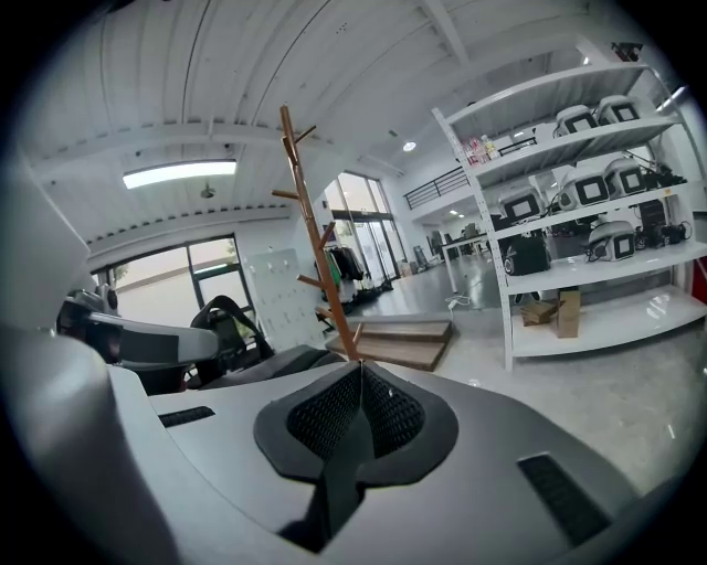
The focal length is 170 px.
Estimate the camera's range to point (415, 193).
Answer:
6655 mm
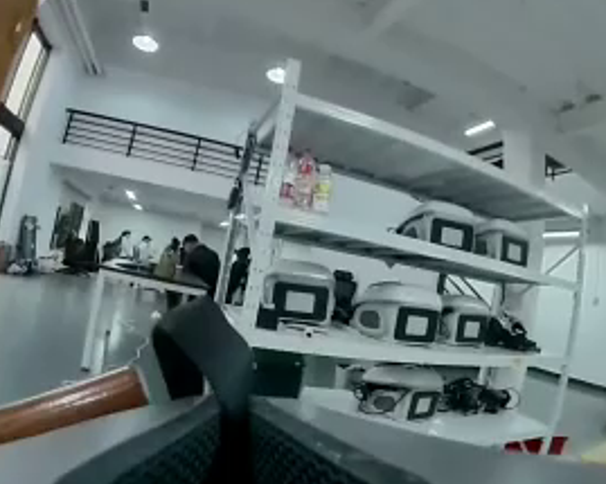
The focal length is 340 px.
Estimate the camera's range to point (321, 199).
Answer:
1192 mm
